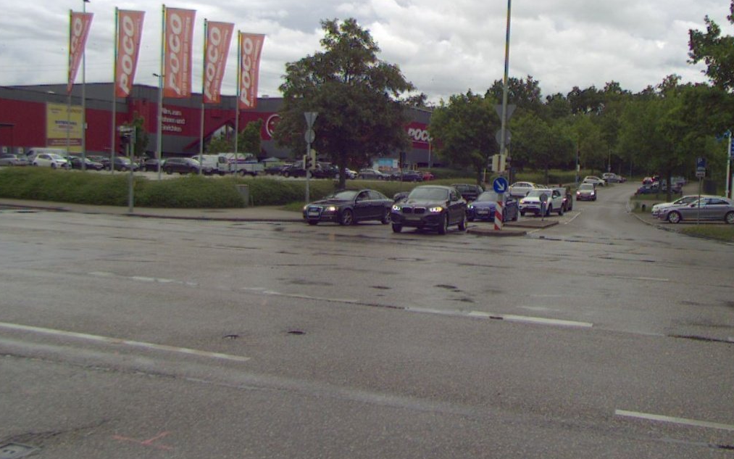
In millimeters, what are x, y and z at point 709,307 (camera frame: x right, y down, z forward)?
(4389, 951, 8917)

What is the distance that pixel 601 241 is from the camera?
65.2 feet

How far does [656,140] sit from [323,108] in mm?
29617

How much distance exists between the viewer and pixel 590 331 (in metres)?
7.16

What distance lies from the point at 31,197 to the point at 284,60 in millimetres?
13729

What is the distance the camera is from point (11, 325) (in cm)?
658

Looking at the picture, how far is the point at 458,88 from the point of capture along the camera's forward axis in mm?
56918

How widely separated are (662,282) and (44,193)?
3070 centimetres

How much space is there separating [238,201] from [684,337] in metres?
28.7

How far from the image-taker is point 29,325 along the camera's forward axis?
6.65m

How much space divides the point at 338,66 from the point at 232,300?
30.9m

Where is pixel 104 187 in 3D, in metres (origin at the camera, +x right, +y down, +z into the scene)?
(-11.96, -1.88, 33.49)

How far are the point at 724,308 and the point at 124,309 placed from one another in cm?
722

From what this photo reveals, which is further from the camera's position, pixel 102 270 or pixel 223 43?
pixel 223 43

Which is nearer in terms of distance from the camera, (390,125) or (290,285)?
(290,285)

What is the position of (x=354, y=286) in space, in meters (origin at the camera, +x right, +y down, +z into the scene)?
(-0.16, 0.73, 9.63)

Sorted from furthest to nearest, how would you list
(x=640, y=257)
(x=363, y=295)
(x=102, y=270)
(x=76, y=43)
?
(x=76, y=43) > (x=640, y=257) > (x=102, y=270) > (x=363, y=295)

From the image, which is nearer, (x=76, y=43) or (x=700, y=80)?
(x=700, y=80)

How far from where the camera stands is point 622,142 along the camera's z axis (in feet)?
175

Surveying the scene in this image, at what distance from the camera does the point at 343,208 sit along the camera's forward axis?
90.8ft

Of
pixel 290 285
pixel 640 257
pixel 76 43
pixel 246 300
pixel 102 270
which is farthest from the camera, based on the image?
pixel 76 43

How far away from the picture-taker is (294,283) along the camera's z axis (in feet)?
32.0

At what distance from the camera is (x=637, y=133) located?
53.0 meters
